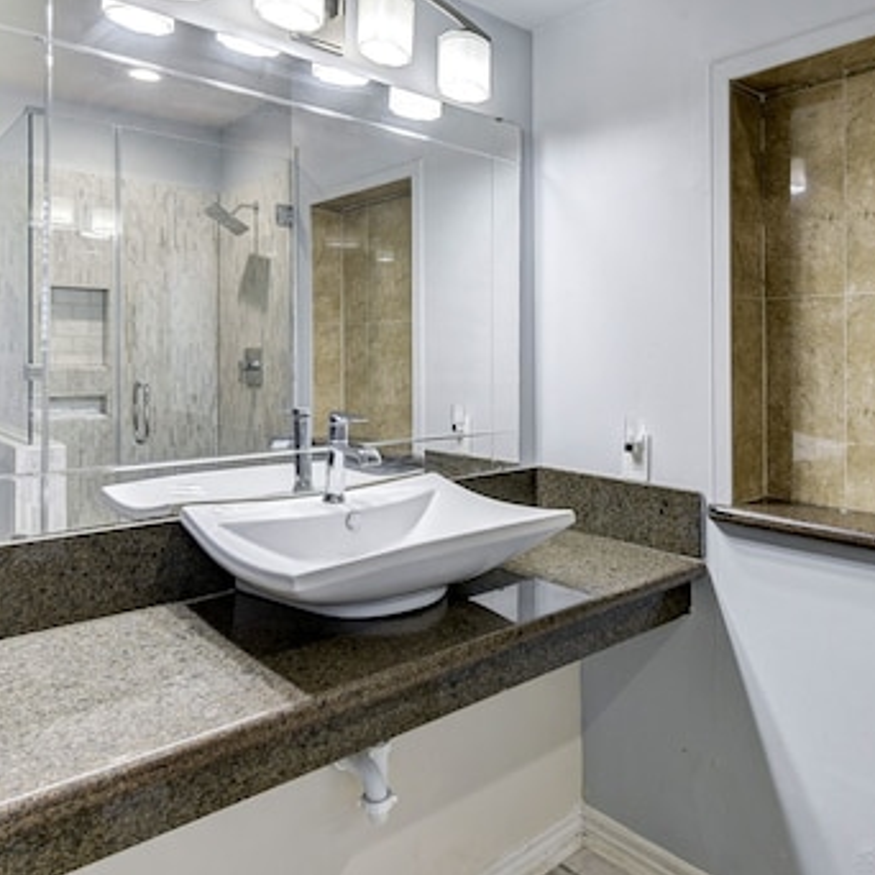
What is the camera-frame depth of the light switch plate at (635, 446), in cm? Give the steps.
Edges: (636, 419), (635, 479)
Real size across the line of sight ≈ 15.0 cm
Apparent size = √((636 - 635)² + (479 - 419)²) = 60 px
Focal length ≈ 750 px
Distance from the camera = focal length · real size / apparent size = 750 · 15.0 / 60 = 187.5 cm
